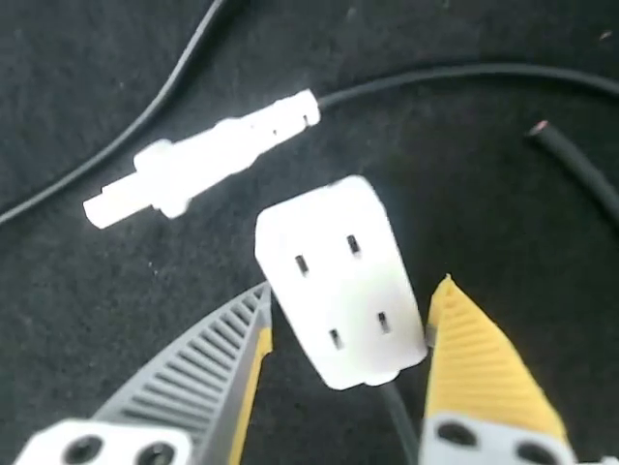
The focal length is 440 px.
I'm wondering how far the surface at (261, 108) is from the surface at (542, 56). No need to be exact. Tell me briefly.
Looks like 3 inches.

What's the distance from my viewpoint to the surface at (261, 108)? No need to be exact. Tell me briefly.
The camera is 4 inches from the surface at (261, 108).

Find the depth of the surface at (108, 94). No need to be exact. Tell me briefly.
Roughly 4 inches.

Can you measure the surface at (363, 339) to the surface at (108, 94)? No need to be exact. Tell me briefly.
Looks like 3 inches.

How far does the camera sit from the surface at (86, 15)? No need to be exact. Tell me briefly.
Its depth is about 4 inches.

i need the depth for the surface at (542, 56)
No need to be exact. Tell me briefly.
The camera is 4 inches from the surface at (542, 56).

In terms of depth, which comes first from the camera: the surface at (55, 46) or the surface at (110, 290)? Tell me briefly.
The surface at (55, 46) is closer.

